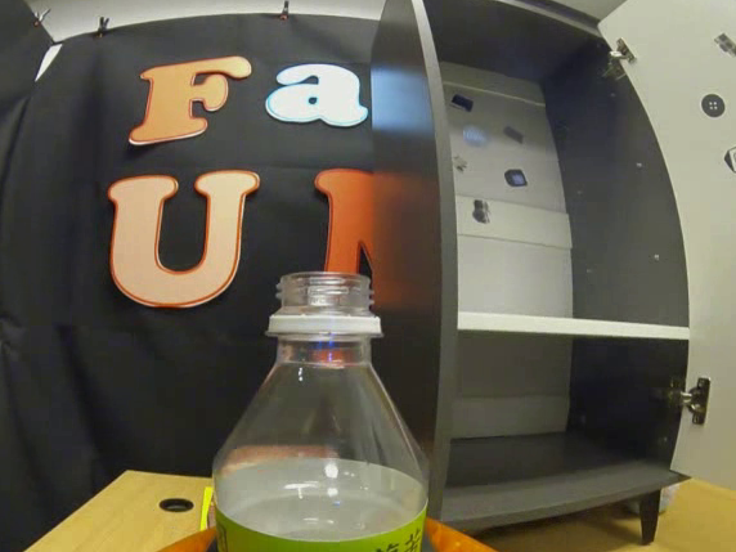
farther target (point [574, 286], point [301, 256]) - point [301, 256]
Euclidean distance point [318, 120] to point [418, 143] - 48.3 cm
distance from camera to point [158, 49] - 82.2 cm
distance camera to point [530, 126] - 72.2 cm
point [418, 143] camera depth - 42.1 cm
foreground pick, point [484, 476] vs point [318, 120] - point [484, 476]
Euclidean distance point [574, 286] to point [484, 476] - 41.3 cm
